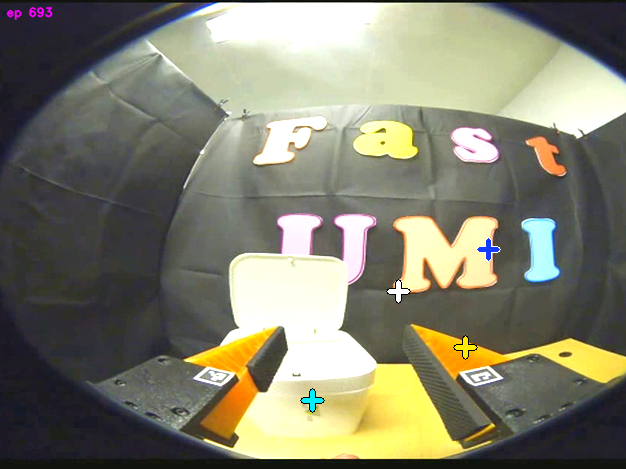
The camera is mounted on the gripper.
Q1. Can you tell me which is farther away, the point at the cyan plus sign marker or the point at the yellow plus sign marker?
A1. point at the cyan plus sign marker

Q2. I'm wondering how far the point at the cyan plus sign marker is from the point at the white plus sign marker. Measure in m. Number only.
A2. 0.497

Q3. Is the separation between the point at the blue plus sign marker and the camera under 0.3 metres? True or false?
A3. false

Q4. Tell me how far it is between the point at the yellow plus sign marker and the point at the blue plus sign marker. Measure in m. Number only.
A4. 0.661

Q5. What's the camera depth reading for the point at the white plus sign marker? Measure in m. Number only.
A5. 0.650

